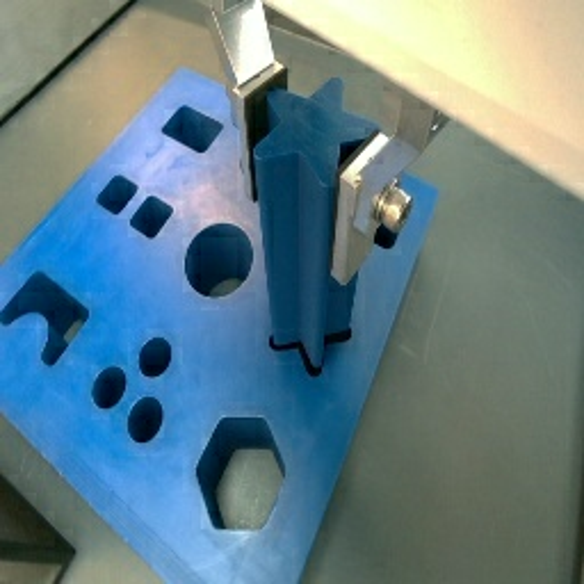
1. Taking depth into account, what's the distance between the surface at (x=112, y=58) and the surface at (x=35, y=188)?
15.6 cm
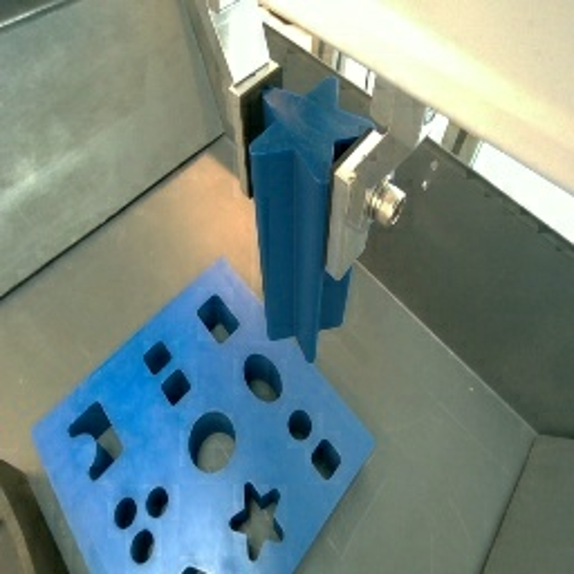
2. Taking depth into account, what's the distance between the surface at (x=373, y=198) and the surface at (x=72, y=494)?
32.2 cm
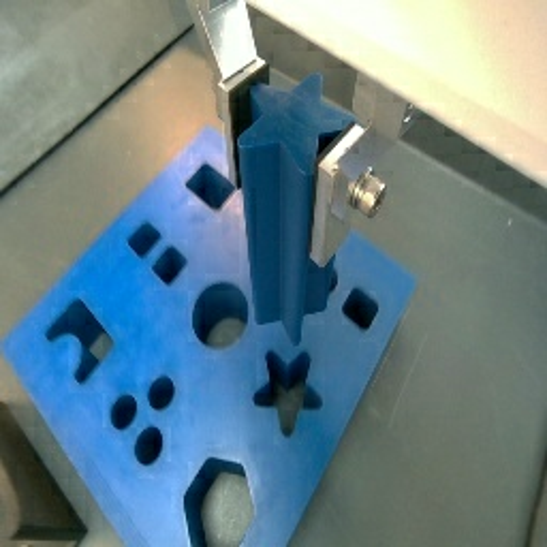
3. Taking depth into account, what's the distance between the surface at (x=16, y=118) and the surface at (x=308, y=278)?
40.9 cm
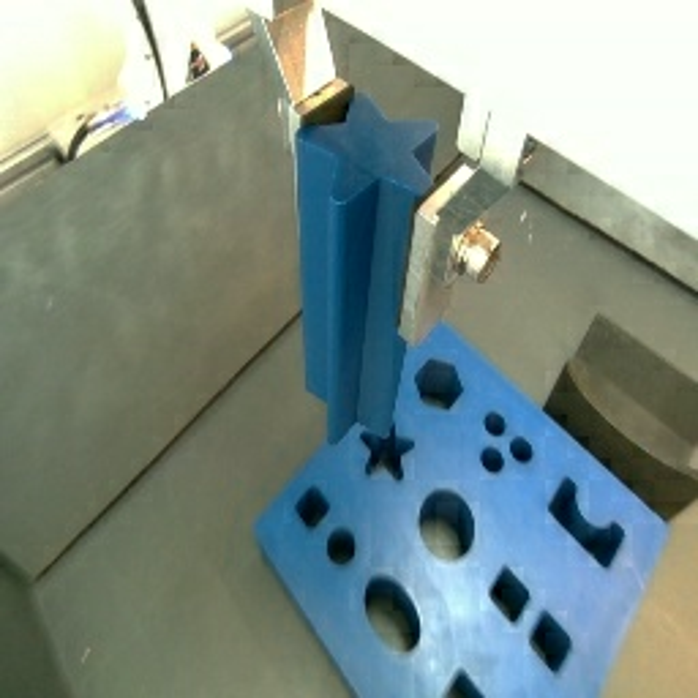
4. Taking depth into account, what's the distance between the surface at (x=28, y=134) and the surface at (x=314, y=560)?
60.1 cm
